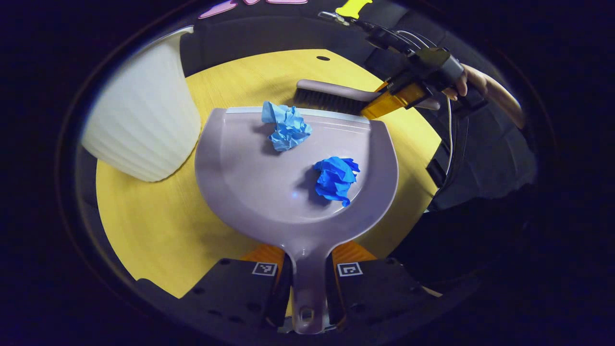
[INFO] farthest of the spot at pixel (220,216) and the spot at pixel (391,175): The spot at pixel (391,175)
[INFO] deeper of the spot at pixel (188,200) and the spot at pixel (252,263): The spot at pixel (188,200)
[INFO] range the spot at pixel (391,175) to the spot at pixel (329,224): 8.9 centimeters
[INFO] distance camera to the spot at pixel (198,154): 12.5 centimeters
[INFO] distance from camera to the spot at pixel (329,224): 14.4 centimeters
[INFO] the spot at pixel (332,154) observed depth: 17.6 centimeters
